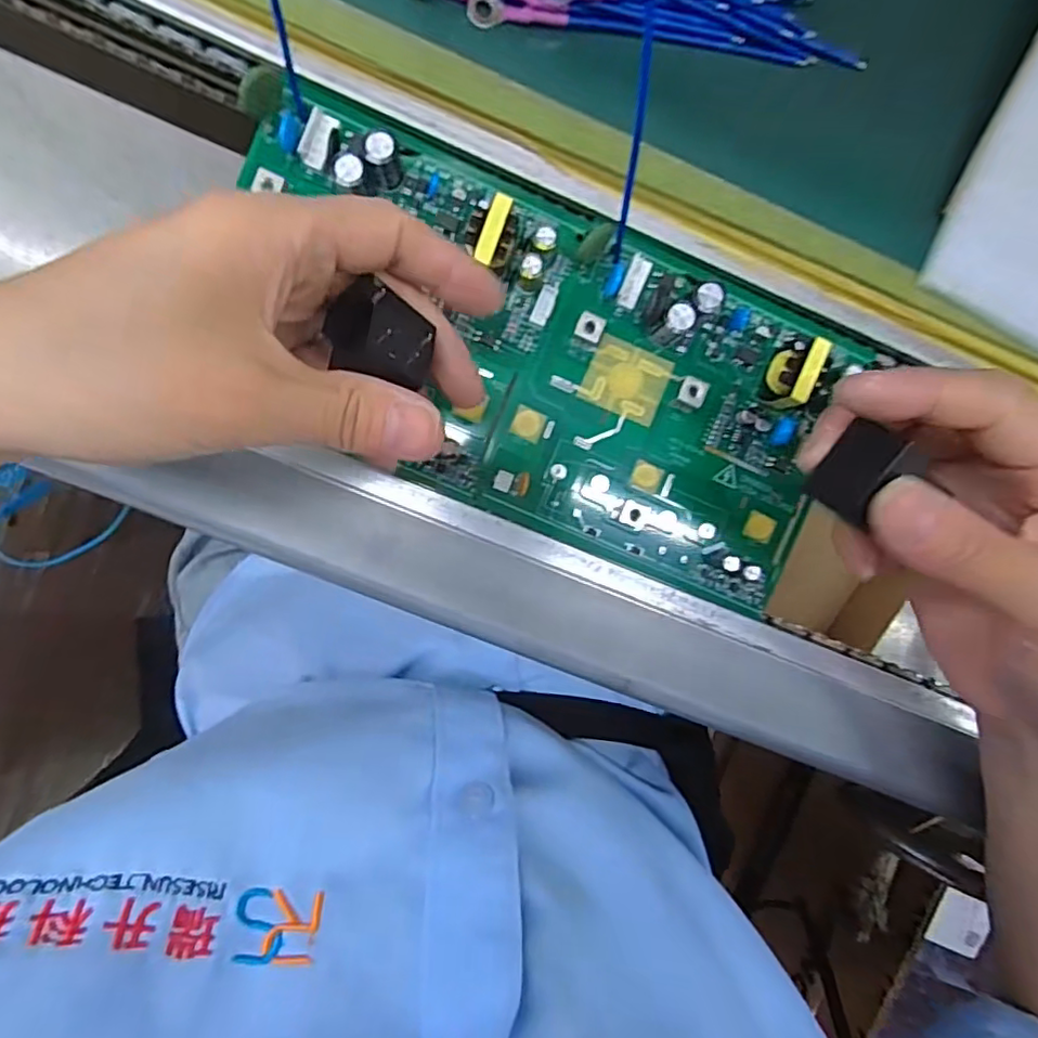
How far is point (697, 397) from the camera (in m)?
0.242
